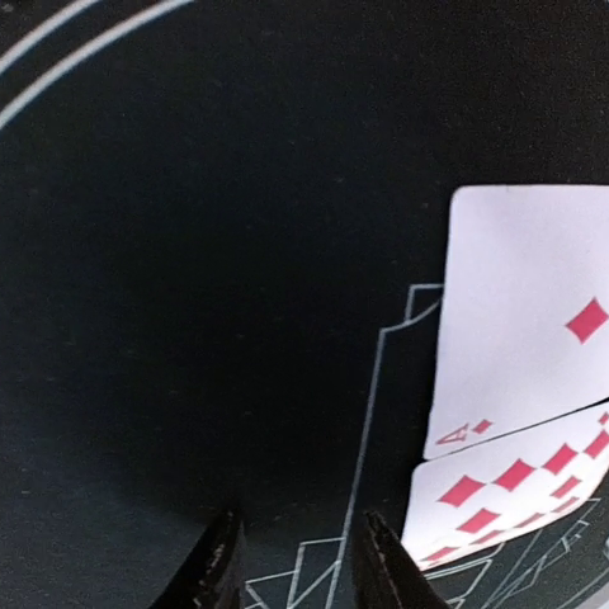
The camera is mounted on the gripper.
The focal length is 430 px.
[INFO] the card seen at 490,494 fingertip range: 56 millimeters
